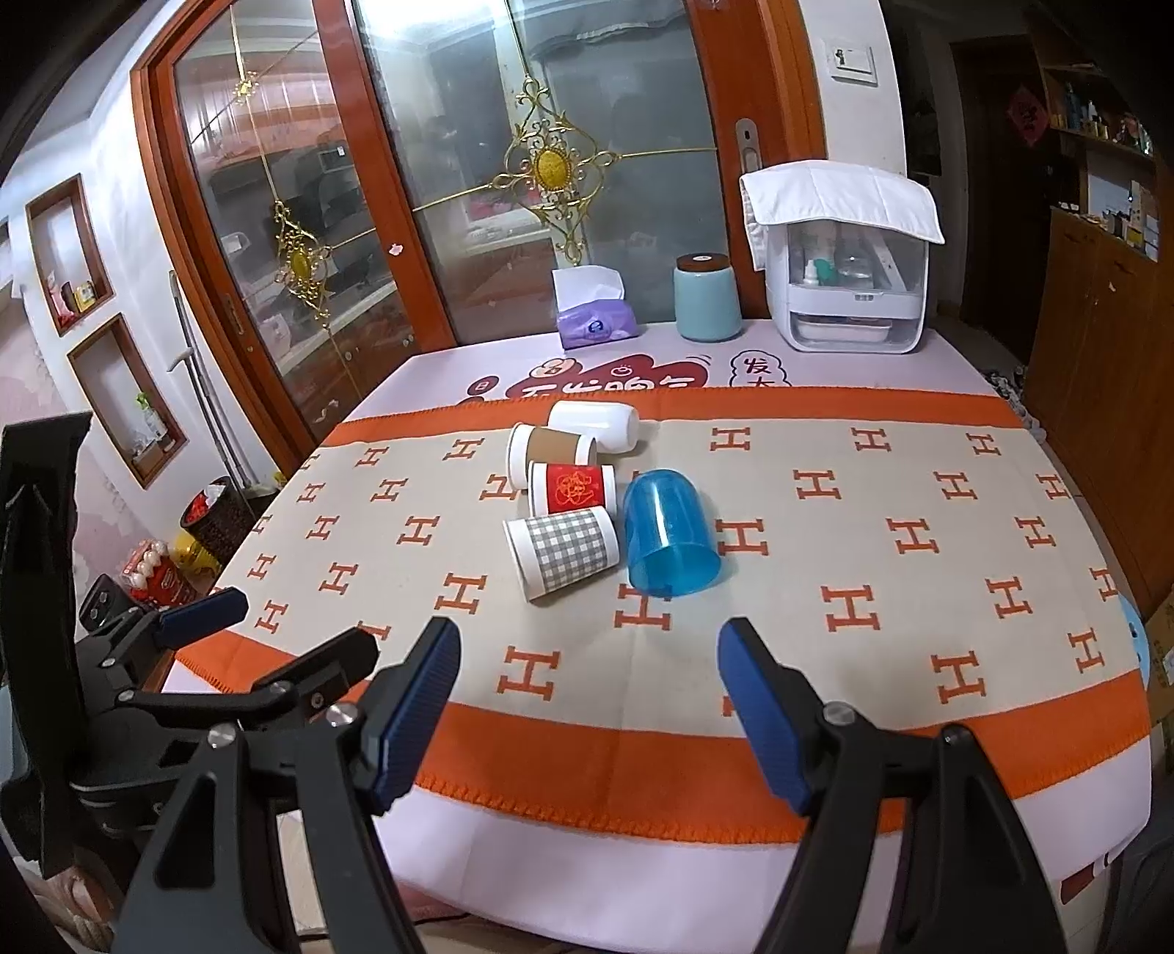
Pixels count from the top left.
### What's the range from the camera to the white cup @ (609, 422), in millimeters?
481

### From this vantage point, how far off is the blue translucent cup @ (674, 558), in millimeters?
361

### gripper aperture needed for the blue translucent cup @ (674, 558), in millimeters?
68

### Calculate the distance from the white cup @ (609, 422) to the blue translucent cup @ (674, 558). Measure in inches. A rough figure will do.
7

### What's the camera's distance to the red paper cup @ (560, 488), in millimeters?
403

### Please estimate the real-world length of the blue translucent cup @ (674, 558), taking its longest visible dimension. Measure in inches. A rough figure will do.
4

